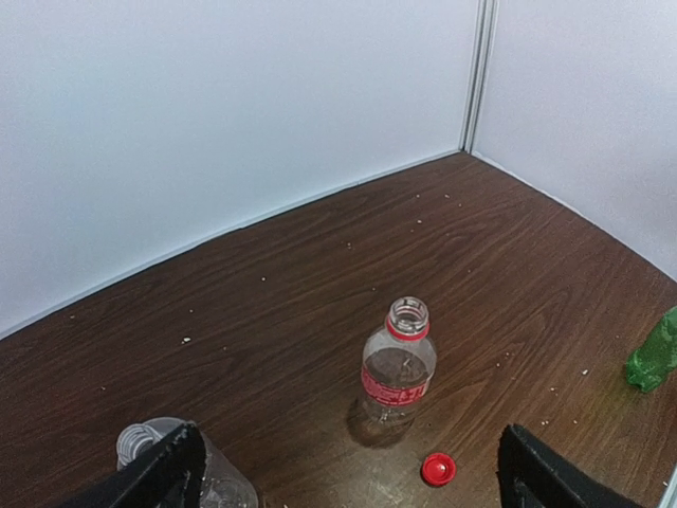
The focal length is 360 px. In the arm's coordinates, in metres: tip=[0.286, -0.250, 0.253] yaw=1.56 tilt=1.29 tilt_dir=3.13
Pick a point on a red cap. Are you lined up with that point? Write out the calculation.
Red cap: pixel (438, 470)
Spot straight below the gripper: below the image
Gap right in the image ≈ 0.087 m
Gap up in the image ≈ 0.061 m
Image right, in the arm's axes = (cos(yaw), sin(yaw)) = (cos(1.56), sin(1.56)) = (0.011, 1.000)
Image up, in the arm's axes = (-sin(yaw), cos(yaw)) = (-1.000, 0.011)
Move = gap right · image right + gap up · image up = 0.087 · (0.011, 1.000) + 0.061 · (-1.000, 0.011) = (-0.060, 0.088) m
Target = tip + move = (0.286, -0.250) + (-0.060, 0.088) = (0.226, -0.162) m
Length of the move = √((-0.060)² + 0.088²) = 0.107 m
Lined up (within 0.02 m)? 0.107 ≥ 0.02, so no
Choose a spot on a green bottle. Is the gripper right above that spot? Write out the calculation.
Green bottle: pixel (650, 364)
Spot straight below the gripper: below the image
Gap right in the image ≈ 0.369 m
Gap up in the image ≈ 0.129 m
Image right, in the arm's axes = (cos(yaw), sin(yaw)) = (cos(1.56), sin(1.56)) = (0.011, 1.000)
Image up, in the arm's axes = (-sin(yaw), cos(yaw)) = (-1.000, 0.011)
Move = gap right · image right + gap up · image up = 0.369 · (0.011, 1.000) + 0.129 · (-1.000, 0.011) = (-0.125, 0.370) m
Target = tip + move = (0.286, -0.250) + (-0.125, 0.370) = (0.161, 0.120) m
Length of the move = √((-0.125)² + 0.370²) = 0.391 m
Lined up (within 0.02 m)? 0.391 ≥ 0.02, so no
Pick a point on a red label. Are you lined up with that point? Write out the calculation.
Red label: pixel (388, 396)
Spot straight below the gripper: below the image
Gap right in the image ≈ 0.033 m
Gap up in the image ≈ 0.105 m
Image right, in the arm's axes = (cos(yaw), sin(yaw)) = (cos(1.56), sin(1.56)) = (0.011, 1.000)
Image up, in the arm's axes = (-sin(yaw), cos(yaw)) = (-1.000, 0.011)
Move = gap right · image right + gap up · image up = 0.033 · (0.011, 1.000) + 0.105 · (-1.000, 0.011) = (-0.105, 0.034) m
Target = tip + move = (0.286, -0.250) + (-0.105, 0.034) = (0.181, -0.216) m
Length of the move = √((-0.105)² + 0.034²) = 0.110 m
Lined up (within 0.02 m)? 0.110 ≥ 0.02, so no
